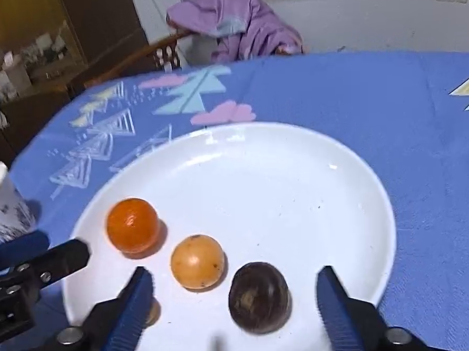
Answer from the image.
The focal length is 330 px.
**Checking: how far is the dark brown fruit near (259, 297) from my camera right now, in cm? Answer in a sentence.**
The range from the camera to the dark brown fruit near (259, 297) is 19 cm.

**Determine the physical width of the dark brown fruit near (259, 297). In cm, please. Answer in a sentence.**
A gripper closing on the dark brown fruit near (259, 297) needs an opening of about 4 cm.

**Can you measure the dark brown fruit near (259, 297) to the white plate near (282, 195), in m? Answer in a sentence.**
The Euclidean distance from the dark brown fruit near (259, 297) to the white plate near (282, 195) measures 0.11 m.

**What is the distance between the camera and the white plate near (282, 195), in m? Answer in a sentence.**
The white plate near (282, 195) lies at roughly 0.28 m from the camera.

